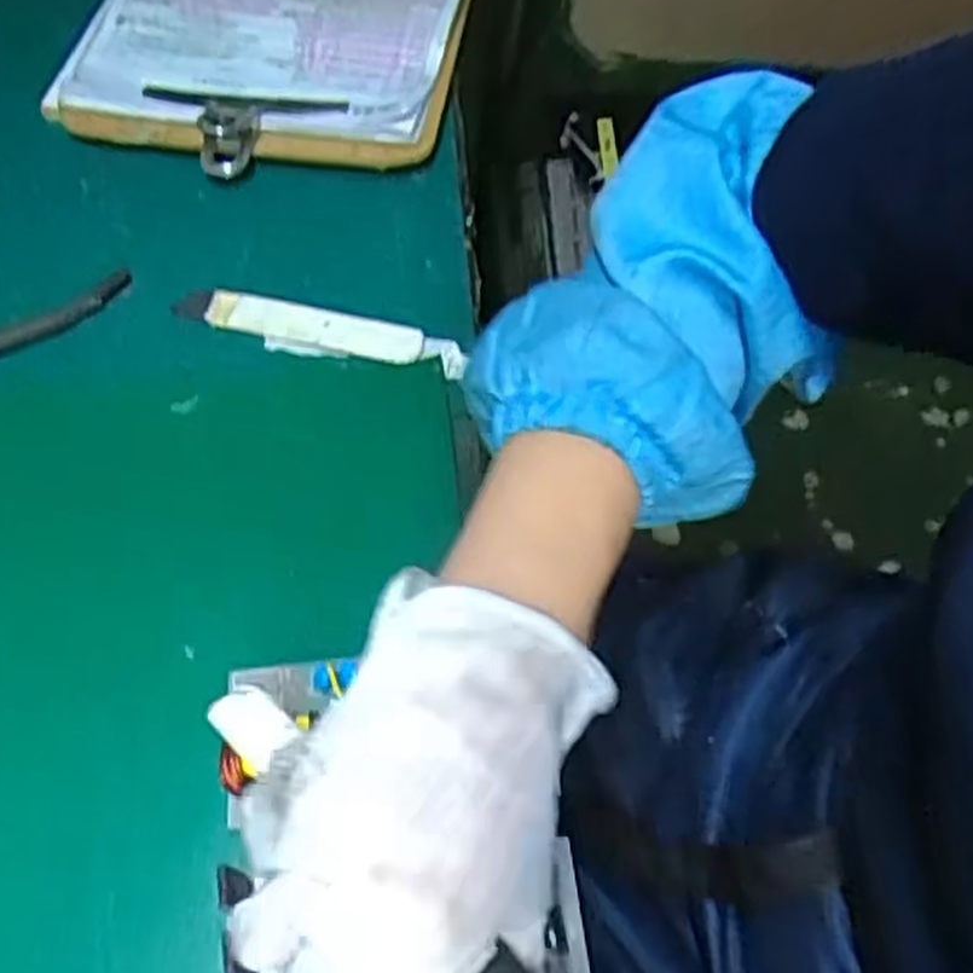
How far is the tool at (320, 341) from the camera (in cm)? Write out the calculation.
Edges: (174, 306), (466, 364)
True size parallel to the image plane ≈ 15.1 cm
Size in the image = √((466 − 174)² + (364 − 306)²) = 298 px
Focal length ≈ 960 px
Distance from the camera = focal length × true size / size in the image = 960 × 15.1 / 298 = 48.6 cm
